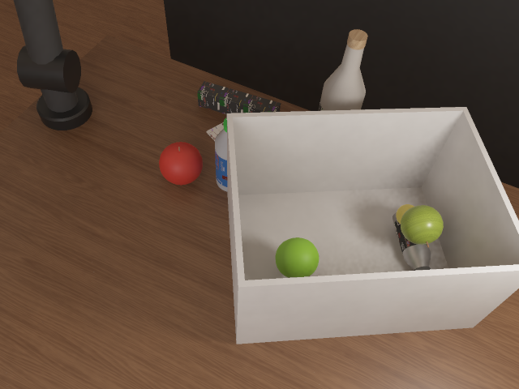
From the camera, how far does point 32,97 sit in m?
1.944

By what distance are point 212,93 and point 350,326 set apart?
1.868 feet

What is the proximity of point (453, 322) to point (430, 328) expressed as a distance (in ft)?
0.129

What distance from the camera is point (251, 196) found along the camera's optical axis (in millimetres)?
953

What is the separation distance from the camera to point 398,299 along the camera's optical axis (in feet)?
2.261

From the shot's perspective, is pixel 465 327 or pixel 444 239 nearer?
pixel 465 327

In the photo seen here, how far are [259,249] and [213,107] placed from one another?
36.2 centimetres

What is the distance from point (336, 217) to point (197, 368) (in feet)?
1.231

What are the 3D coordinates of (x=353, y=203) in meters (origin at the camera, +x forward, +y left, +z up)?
(0.956, -0.184, -0.017)

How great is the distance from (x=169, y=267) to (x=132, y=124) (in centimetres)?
35.7

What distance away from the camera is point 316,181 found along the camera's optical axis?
37.01 inches

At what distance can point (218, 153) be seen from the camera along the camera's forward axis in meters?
0.880

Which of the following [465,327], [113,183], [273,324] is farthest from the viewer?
[113,183]

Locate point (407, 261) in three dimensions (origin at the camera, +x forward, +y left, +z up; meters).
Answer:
(0.861, -0.261, -0.118)

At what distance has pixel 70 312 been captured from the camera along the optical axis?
80.5cm

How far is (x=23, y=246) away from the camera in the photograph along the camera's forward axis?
0.870 metres

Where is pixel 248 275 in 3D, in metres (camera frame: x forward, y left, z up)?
(0.855, 0.019, -0.143)

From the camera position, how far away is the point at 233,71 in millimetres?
1500

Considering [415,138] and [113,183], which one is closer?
[415,138]

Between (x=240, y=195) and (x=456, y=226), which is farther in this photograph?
(x=240, y=195)

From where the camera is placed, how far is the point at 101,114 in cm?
106.2

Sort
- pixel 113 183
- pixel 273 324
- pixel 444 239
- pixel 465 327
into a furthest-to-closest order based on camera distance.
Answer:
1. pixel 113 183
2. pixel 444 239
3. pixel 465 327
4. pixel 273 324

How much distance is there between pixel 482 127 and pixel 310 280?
85.9cm
